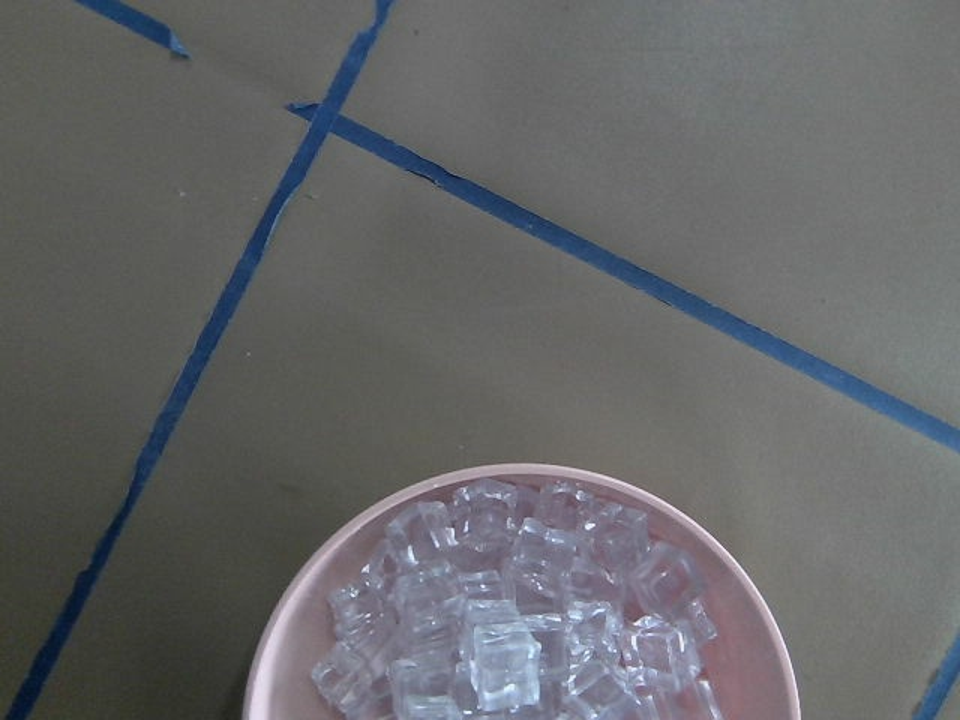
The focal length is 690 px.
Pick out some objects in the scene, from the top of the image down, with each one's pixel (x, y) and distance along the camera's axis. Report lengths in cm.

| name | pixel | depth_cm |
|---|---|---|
| blue tape strip | [321, 120] | 34.5 |
| blue tape strip | [591, 254] | 34.6 |
| clear plastic cube | [560, 504] | 29.4 |
| clear plastic cube | [422, 533] | 29.6 |
| clear plastic cube | [618, 536] | 29.0 |
| clear plastic cube | [540, 555] | 29.3 |
| clear plastic cube | [668, 579] | 29.0 |
| clear plastic cube | [585, 581] | 29.1 |
| clear plastic cube | [425, 593] | 29.3 |
| clear plastic cube | [357, 606] | 30.1 |
| clear plastic cube | [596, 627] | 29.0 |
| clear plastic cube | [551, 630] | 29.0 |
| clear plastic cube | [656, 654] | 28.9 |
| clear plastic cube | [504, 662] | 28.8 |
| pink bowl | [749, 665] | 27.4 |
| clear plastic cube | [344, 678] | 30.0 |
| clear plastic cube | [420, 690] | 29.0 |

